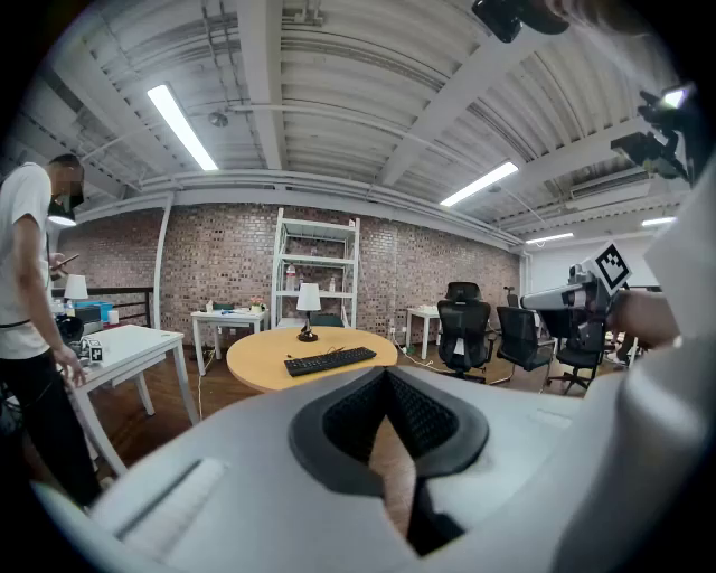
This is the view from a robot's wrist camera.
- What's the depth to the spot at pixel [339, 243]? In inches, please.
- It's roughly 107.0 in from the lens.
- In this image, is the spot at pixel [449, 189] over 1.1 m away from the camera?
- Yes.
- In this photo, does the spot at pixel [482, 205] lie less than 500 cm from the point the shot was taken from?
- Yes.
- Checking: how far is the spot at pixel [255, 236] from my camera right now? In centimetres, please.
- Around 232.3 cm.
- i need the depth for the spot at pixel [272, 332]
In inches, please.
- Roughly 47.2 in from the viewpoint.
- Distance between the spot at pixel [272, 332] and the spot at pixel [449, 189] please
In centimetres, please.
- It comes to 353.3 cm.
